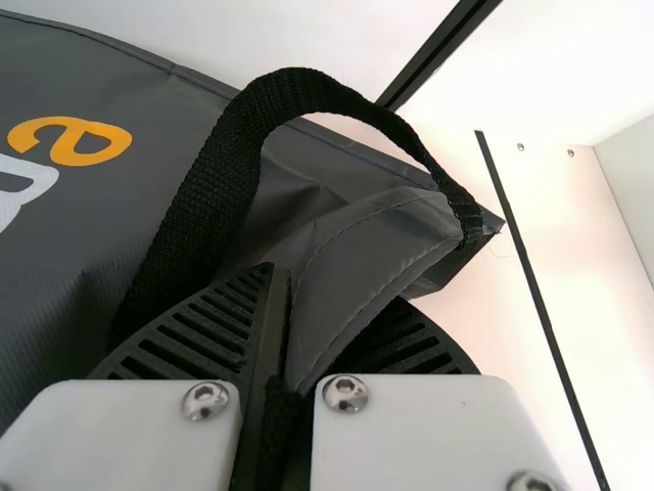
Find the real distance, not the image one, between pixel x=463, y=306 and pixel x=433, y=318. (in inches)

approx. 1.9 inches

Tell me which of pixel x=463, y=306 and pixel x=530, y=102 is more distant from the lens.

pixel x=530, y=102

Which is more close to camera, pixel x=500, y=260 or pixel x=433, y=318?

pixel x=433, y=318

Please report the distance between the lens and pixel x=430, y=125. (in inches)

approx. 21.2 inches

